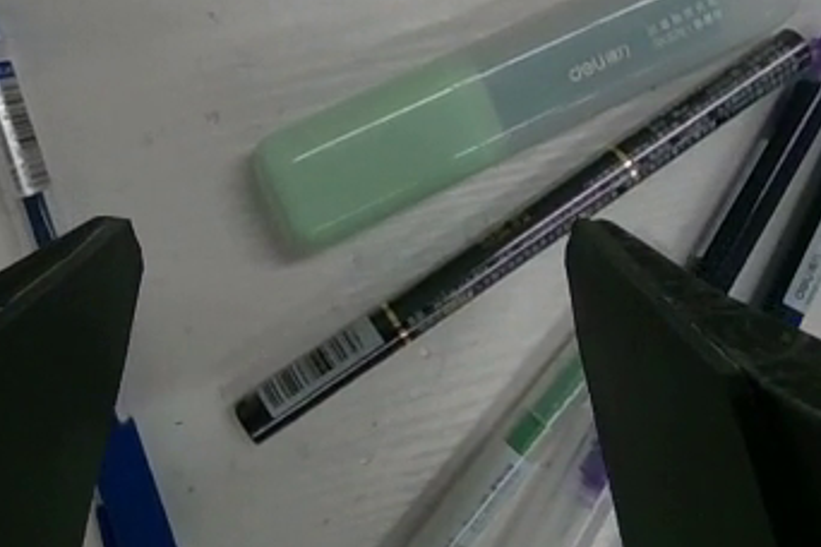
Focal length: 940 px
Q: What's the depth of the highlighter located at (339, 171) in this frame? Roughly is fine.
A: 18 cm
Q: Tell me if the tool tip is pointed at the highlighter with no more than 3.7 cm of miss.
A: yes
